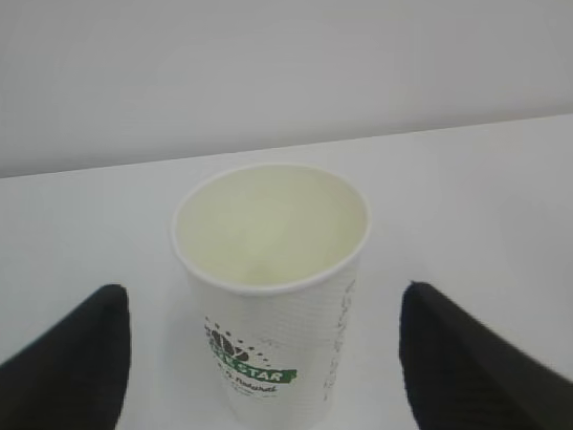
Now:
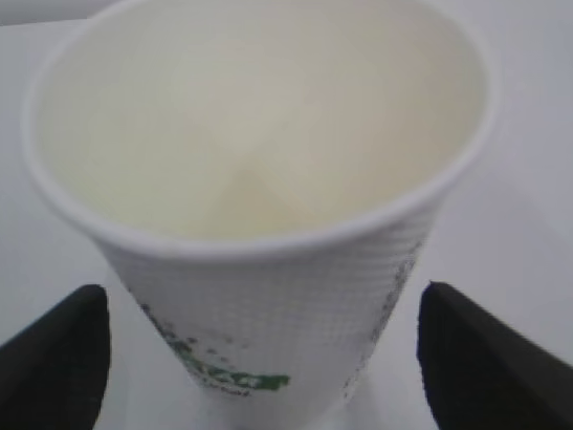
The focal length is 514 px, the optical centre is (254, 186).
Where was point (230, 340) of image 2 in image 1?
[270, 343]
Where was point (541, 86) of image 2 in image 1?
[452, 212]
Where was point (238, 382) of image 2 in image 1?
[270, 378]
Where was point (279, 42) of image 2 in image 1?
[282, 200]
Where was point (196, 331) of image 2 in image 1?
[254, 339]
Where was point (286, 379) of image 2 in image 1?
[295, 372]
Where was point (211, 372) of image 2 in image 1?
[256, 373]
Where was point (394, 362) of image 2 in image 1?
[358, 389]
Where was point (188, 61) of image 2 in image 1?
[235, 211]
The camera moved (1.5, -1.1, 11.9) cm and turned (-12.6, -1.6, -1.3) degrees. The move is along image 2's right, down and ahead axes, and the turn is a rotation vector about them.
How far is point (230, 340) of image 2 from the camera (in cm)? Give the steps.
Same point in image 1: (270, 343)
Lens distortion: small
Without the rotation = (270, 343) rotated by (12.6, 1.6, 1.3) degrees = (281, 226)
Disparity in y = 226 - 340 = -114 px
Pixels from centre = 226 - 186 = 40 px
Depth = (focal length × move down - pixels from centre × move ahead) / disparity = (514 × (-1.1) - 40 × 11.9) / (-114) = (-565.4 - 476) / (-114) = -1041.4 / (-114) = 9.1 cm
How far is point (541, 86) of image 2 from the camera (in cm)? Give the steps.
Same point in image 1: (452, 212)
Lens distortion: small
Without the rotation = (452, 212) rotated by (12.6, 1.6, 1.3) degrees = (472, 103)
Disparity in x = 472 - 541 = -69 px
Pixels from centre = 472 - 254 = 218 px
Depth = (focal length × move right - pixels from centre × move ahead) / disparity = (514 × 1.5 - 218 × 11.9) / (-69) = (771 - 2594.2) / (-69) = -1823.2 / (-69) = 26.4 cm
